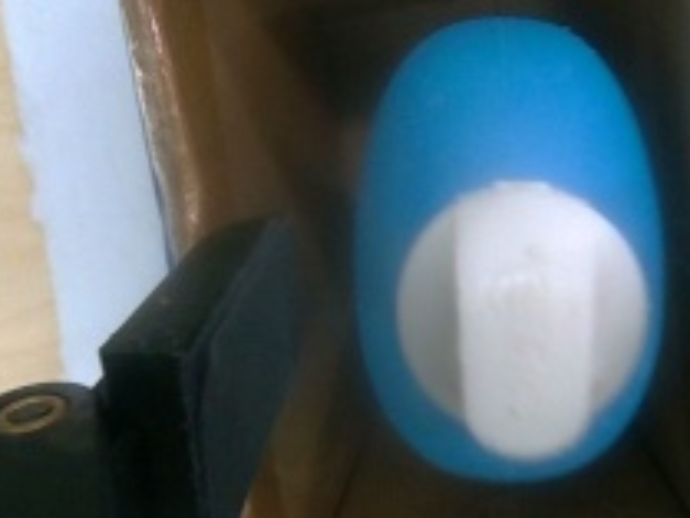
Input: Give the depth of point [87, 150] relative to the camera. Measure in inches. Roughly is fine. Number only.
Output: 12
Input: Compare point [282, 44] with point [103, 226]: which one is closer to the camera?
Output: point [282, 44]
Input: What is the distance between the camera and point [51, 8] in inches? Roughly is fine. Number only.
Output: 12
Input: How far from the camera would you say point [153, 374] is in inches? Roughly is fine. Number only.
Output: 3
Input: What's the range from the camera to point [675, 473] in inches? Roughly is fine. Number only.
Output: 6
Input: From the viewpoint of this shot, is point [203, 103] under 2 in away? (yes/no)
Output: No.
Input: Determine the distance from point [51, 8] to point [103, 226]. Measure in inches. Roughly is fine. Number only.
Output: 4
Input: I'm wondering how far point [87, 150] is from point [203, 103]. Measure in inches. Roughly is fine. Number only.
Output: 8
